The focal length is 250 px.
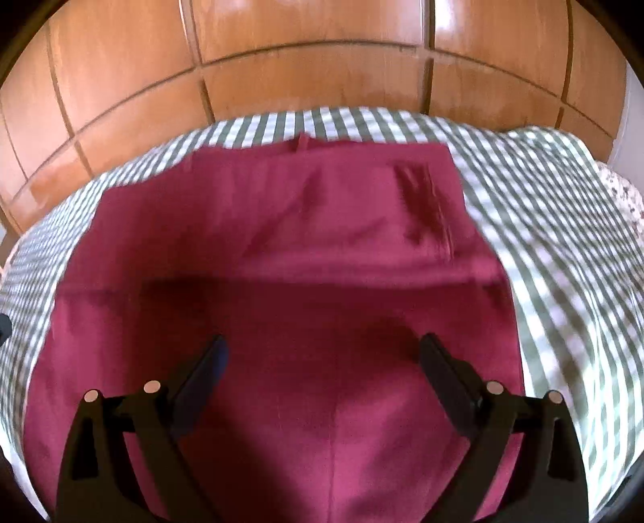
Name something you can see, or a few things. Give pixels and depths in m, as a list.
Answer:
- garment (282, 241): 0.151 m

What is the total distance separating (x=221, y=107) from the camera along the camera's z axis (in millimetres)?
348

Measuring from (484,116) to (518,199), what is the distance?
0.280 meters

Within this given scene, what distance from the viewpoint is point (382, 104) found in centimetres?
35.9

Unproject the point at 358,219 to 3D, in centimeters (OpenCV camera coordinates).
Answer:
(2.5, -3.2, 15.5)

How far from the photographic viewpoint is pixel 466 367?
7.6cm

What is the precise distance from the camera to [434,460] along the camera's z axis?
79mm

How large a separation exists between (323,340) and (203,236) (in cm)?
10.9

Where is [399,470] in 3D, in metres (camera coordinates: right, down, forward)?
(0.036, 0.090, 0.080)

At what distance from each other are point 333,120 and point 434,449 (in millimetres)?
384

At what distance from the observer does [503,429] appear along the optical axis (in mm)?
44

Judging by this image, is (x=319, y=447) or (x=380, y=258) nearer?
(x=319, y=447)

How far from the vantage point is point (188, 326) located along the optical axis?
0.427ft

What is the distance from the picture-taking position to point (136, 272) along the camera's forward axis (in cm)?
15.5

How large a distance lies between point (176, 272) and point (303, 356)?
0.104 m

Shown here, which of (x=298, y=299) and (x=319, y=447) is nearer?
(x=319, y=447)

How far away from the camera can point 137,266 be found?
158 millimetres

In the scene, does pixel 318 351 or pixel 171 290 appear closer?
pixel 318 351
